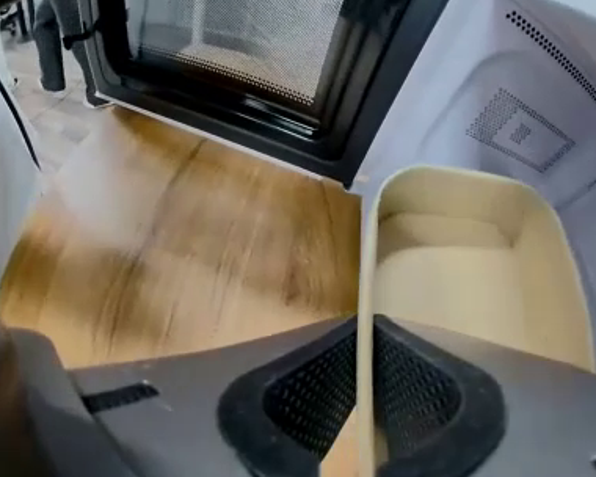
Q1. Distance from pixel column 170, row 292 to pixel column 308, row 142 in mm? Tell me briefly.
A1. I'd say 175 millimeters.

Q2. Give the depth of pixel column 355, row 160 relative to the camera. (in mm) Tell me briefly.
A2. Somewhere near 205 millimeters.

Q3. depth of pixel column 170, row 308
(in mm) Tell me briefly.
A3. About 191 millimeters from the camera.

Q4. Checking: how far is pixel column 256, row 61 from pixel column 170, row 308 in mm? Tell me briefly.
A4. It's about 208 millimeters.

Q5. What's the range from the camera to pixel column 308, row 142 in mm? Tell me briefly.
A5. Somewhere near 213 millimeters.

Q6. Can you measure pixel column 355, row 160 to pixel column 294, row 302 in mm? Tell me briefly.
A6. Estimated: 136 millimeters.

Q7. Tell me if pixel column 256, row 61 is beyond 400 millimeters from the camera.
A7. no

